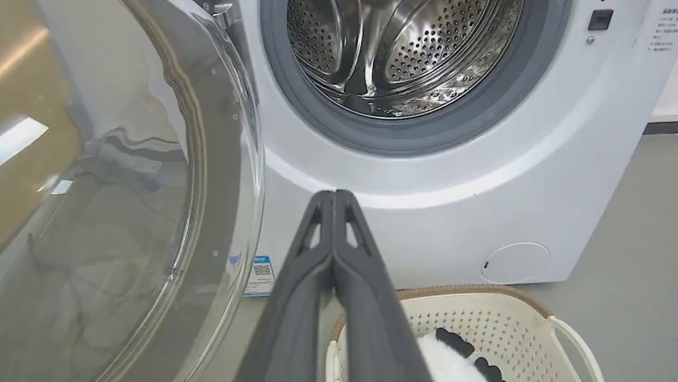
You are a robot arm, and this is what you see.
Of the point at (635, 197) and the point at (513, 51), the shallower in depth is the point at (513, 51).
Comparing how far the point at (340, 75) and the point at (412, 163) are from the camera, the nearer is the point at (412, 163).
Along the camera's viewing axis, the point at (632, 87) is 41cm out.
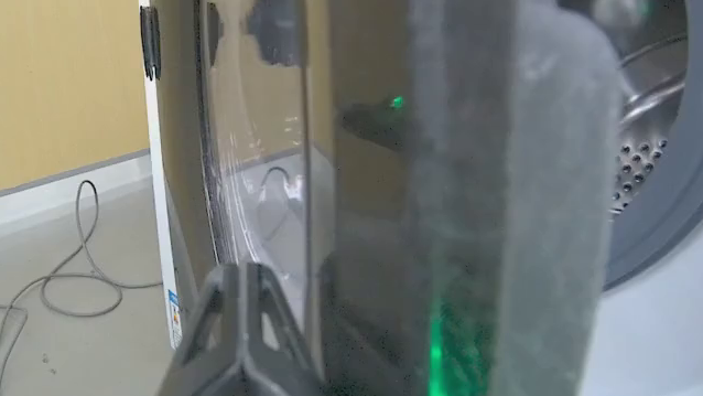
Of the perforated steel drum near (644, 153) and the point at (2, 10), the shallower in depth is the perforated steel drum near (644, 153).
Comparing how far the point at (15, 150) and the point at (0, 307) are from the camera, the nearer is the point at (0, 307).
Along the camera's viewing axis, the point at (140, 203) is 111cm out.
